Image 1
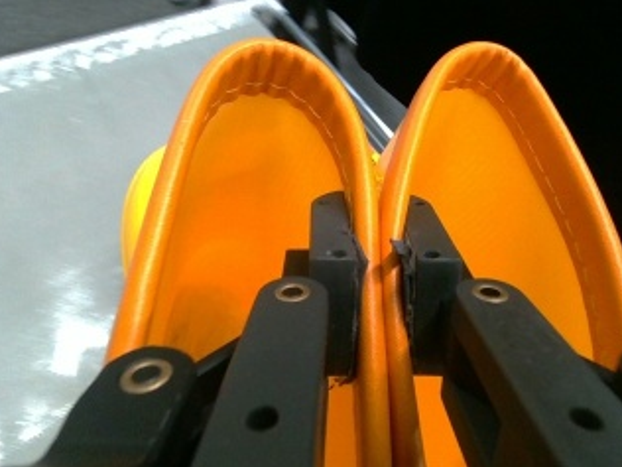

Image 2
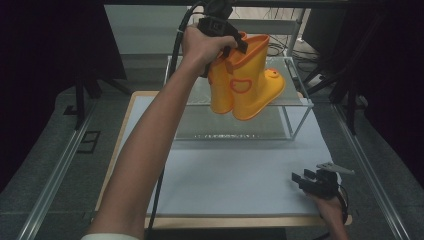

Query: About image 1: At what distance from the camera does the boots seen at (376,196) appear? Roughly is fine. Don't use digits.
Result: eleven centimetres
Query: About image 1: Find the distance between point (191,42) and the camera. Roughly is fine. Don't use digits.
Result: sixty-two centimetres
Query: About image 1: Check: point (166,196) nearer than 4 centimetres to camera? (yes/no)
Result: no
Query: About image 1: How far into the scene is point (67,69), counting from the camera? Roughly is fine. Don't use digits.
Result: fifty-four centimetres
